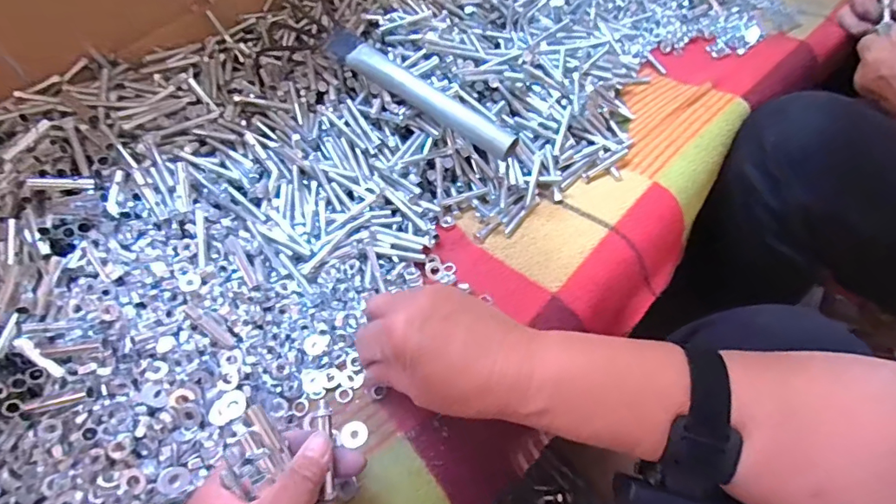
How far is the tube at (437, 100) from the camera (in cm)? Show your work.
Endpoints: (350, 52), (510, 150)
Physical span ≈ 17.4 cm
Apparent span = √((510 − 350)² + (150 − 52)²) = 188 px
Focal length ≈ 490 px
Distance = focal length × physical span ÷ apparent span = 490 × 17.4 ÷ 188 = 45.4 cm
